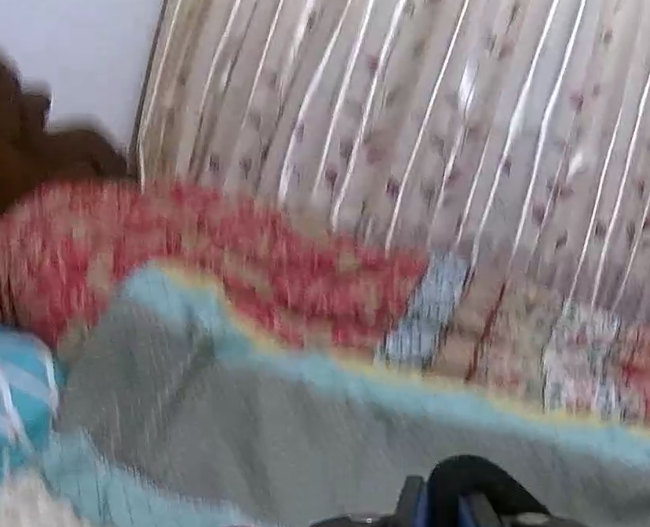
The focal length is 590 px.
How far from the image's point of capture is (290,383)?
753mm

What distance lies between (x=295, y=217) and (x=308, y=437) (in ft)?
1.928

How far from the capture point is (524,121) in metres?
1.242

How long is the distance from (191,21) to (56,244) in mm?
814

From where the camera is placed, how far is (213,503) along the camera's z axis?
60.3 cm

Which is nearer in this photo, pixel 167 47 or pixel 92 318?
pixel 92 318

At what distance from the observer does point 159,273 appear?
82.4cm

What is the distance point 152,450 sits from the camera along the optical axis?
26.06 inches

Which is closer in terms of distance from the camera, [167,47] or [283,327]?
[283,327]

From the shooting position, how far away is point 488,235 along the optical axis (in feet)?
4.284

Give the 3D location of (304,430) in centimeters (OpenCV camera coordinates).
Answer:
(-2.9, 20.4, 70.4)

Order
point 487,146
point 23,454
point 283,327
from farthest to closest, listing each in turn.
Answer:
point 487,146, point 283,327, point 23,454

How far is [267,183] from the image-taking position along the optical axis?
1400 millimetres

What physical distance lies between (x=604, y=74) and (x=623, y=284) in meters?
0.504

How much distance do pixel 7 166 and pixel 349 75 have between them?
0.773 metres

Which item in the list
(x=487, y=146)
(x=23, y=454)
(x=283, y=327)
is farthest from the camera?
(x=487, y=146)

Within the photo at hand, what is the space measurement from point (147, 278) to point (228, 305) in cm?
12.5

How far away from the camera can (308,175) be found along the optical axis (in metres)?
1.373

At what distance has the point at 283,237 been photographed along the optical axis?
112.2cm

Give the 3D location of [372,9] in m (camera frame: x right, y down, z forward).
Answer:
(0.086, -0.595, 1.272)

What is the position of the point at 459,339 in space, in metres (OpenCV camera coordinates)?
(0.242, 0.138, 1.028)

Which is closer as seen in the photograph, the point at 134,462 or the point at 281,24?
the point at 134,462

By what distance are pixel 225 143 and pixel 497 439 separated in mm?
1005
